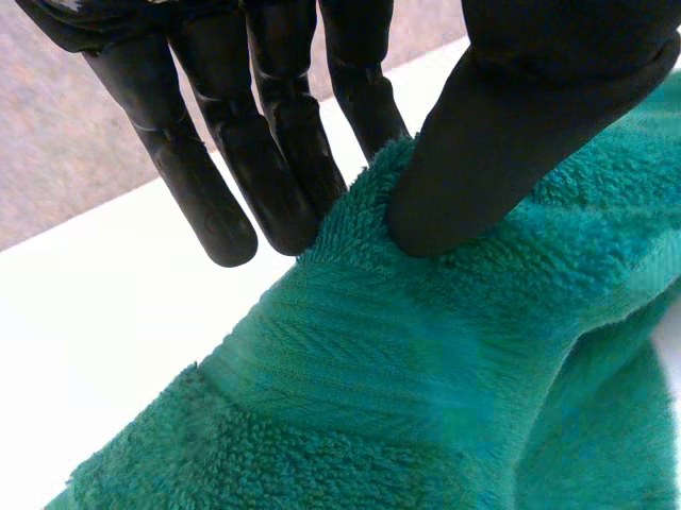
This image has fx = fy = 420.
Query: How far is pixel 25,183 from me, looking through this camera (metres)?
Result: 0.584
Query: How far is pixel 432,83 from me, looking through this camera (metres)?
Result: 0.696
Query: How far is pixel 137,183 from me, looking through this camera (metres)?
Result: 0.653
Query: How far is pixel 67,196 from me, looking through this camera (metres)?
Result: 0.615
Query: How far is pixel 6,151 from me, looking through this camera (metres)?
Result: 0.560
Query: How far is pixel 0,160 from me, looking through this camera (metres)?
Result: 0.561
